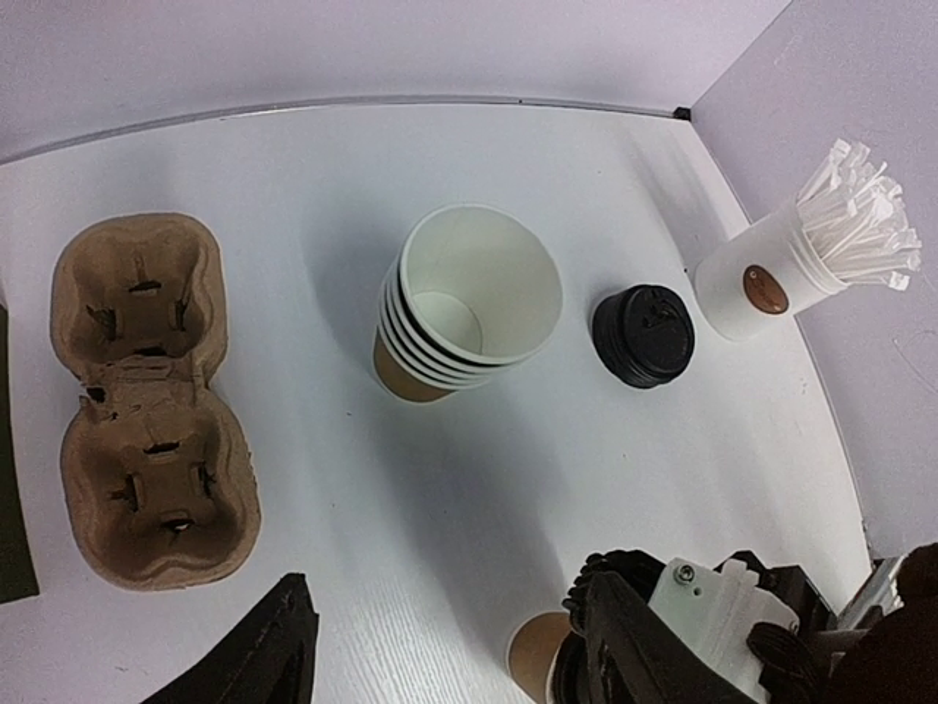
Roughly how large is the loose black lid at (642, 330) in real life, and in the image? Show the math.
Physical size ~ 8.6 cm
Endpoints: (626, 290), (663, 383)
Apparent size = sqrt((663 - 626)**2 + (383 - 290)**2) = 100 px
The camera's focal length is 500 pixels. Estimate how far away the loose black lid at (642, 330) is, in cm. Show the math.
Depth = focal length * physical size / apparent size = 500 * 8.6 / 100 = 43.0 cm
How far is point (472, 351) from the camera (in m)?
0.323
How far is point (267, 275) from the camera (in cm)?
35.8
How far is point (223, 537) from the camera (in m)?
0.233
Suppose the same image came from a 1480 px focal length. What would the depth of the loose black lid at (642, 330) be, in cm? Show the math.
Depth = focal length * physical size / apparent size = 1480 * 8.6 / 100 = 127.3 cm
